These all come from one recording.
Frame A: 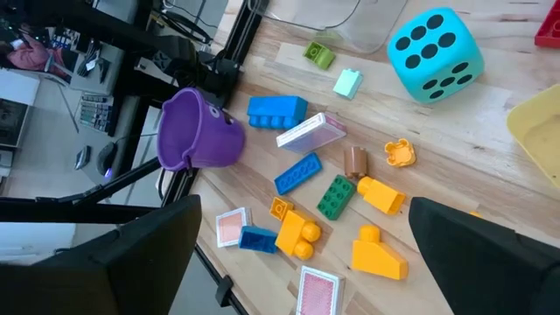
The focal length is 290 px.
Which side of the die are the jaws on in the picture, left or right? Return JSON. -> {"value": "left"}
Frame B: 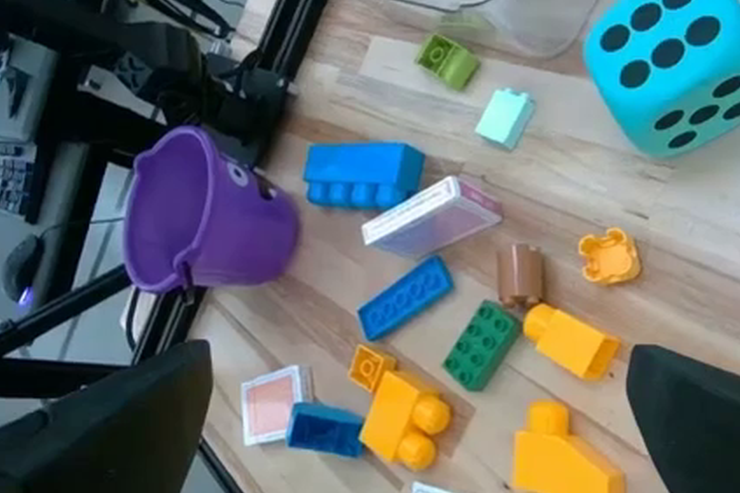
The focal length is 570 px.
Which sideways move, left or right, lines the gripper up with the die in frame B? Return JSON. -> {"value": "right"}
